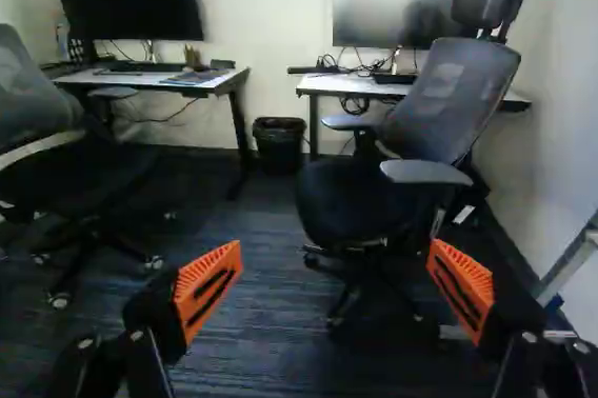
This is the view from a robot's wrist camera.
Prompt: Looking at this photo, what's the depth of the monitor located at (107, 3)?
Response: Along the camera's viewing axis, the monitor located at (107, 3) is 1.41 m out.

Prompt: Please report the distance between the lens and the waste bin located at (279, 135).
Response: The z-distance from the camera to the waste bin located at (279, 135) is 1.80 m.

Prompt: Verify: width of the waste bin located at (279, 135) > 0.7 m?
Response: No.

